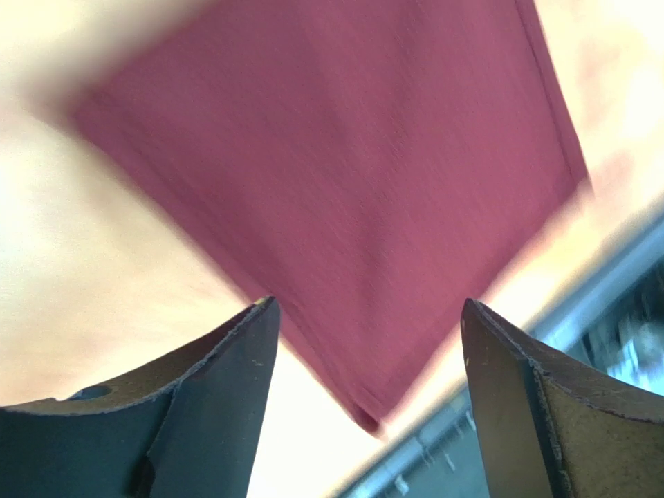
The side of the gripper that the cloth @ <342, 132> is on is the left.
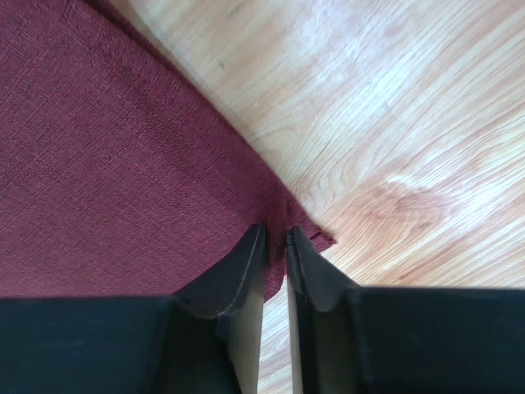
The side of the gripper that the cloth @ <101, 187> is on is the left.
